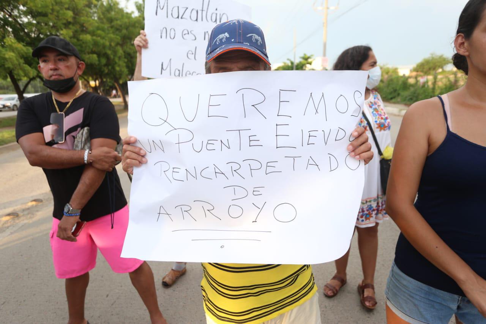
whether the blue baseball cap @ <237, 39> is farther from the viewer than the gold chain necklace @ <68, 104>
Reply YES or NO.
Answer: NO.
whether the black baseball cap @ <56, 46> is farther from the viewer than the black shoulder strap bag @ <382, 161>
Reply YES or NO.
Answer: NO.
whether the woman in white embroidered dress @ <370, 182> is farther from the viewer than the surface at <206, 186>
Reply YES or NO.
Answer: YES.
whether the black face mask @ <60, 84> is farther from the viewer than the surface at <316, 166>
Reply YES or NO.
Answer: YES.
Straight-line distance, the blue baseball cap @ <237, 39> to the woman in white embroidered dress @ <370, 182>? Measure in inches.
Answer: About 46.5 in, straight-line.
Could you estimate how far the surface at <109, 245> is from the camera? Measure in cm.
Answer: It's 185.9 cm away.
